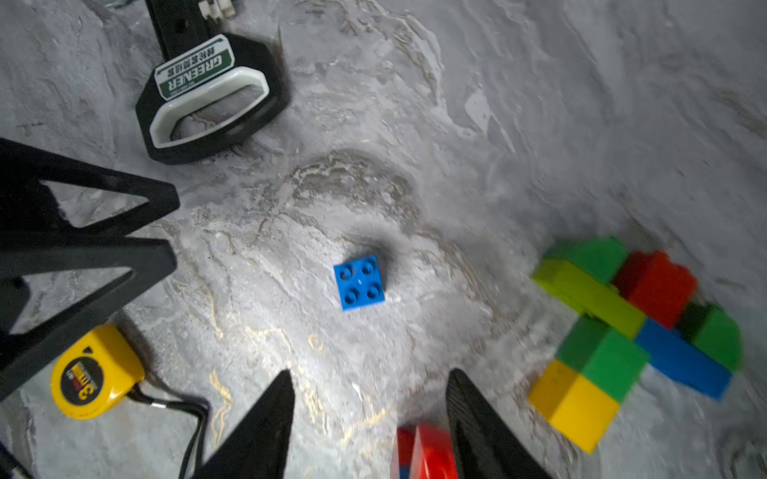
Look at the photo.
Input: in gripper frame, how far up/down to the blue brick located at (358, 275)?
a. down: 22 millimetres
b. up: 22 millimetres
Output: a.
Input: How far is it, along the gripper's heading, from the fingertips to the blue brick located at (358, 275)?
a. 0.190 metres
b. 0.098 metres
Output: b.
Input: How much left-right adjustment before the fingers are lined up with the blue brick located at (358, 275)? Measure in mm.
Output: Left: 11 millimetres.
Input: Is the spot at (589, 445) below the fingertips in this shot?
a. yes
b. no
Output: a.
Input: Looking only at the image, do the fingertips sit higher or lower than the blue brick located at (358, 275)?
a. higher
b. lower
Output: b.
